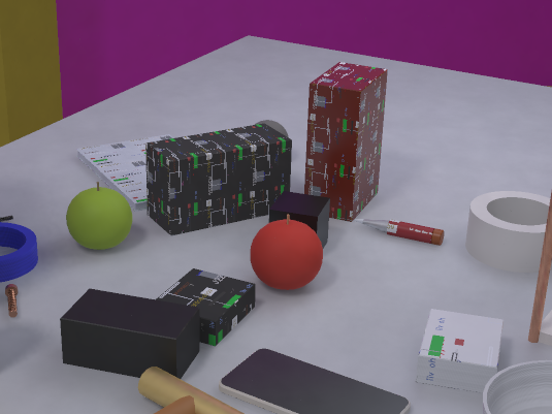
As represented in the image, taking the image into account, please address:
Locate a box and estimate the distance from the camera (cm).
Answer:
(459, 350), 92.2 cm

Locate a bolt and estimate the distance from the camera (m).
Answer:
[11,299], 1.020 m

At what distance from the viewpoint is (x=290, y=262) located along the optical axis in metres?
1.036

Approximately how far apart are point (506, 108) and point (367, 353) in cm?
78.0

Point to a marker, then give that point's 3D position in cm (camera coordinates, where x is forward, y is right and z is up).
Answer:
[407, 230], at (118.6, 14.8, -2.7)

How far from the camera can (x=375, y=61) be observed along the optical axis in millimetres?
1855

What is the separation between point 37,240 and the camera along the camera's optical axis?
3.816 ft

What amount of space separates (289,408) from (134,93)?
0.878 meters

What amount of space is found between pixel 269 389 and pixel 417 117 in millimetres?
783

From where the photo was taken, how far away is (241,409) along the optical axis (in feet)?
2.889

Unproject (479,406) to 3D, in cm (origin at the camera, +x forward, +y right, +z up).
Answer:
(89.5, 17.5, -17.1)

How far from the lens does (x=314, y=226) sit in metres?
1.119

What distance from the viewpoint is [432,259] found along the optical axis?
1.150 meters

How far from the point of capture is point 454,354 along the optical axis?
91.6 centimetres

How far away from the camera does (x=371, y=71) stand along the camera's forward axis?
1.237 meters

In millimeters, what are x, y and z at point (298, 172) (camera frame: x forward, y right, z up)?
(1368, 30, 44)
